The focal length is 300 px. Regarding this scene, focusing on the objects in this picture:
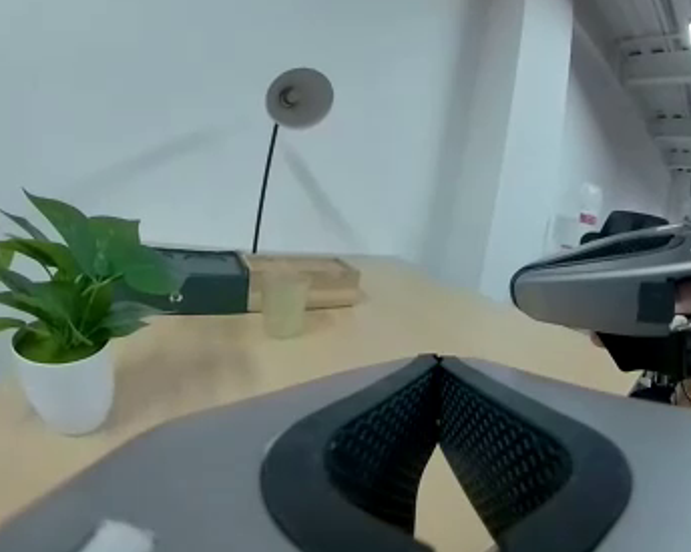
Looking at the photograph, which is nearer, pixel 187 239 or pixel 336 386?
pixel 336 386

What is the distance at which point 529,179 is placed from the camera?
1.156 m

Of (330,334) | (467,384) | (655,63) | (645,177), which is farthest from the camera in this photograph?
(645,177)

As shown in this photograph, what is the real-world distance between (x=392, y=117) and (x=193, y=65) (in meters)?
0.710

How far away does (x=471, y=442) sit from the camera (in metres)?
0.087

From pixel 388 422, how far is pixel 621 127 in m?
3.551

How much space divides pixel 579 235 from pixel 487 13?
1340 millimetres

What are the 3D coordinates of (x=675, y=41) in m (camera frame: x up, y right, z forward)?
(1.990, 2.774, 1.088)

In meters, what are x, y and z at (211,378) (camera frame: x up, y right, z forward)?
(-0.123, -0.161, 0.369)

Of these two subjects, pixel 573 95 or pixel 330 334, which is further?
pixel 573 95

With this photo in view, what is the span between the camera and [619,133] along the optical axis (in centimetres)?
194.2

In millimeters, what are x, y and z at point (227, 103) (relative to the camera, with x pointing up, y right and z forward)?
(496, -378, 831)

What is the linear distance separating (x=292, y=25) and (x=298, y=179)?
52.1 centimetres

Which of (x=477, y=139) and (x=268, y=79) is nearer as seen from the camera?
(x=268, y=79)

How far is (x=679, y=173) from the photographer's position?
2593 millimetres

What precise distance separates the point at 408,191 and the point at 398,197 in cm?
5.5

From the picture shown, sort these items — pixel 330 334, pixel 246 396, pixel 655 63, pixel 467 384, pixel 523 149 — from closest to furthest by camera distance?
pixel 467 384
pixel 246 396
pixel 330 334
pixel 523 149
pixel 655 63

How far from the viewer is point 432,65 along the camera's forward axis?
3.423 feet

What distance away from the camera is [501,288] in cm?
126.6

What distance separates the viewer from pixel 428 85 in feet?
3.499

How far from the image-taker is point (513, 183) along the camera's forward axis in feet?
3.666

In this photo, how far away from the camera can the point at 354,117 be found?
1.004 metres

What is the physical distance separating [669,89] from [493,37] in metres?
3.153
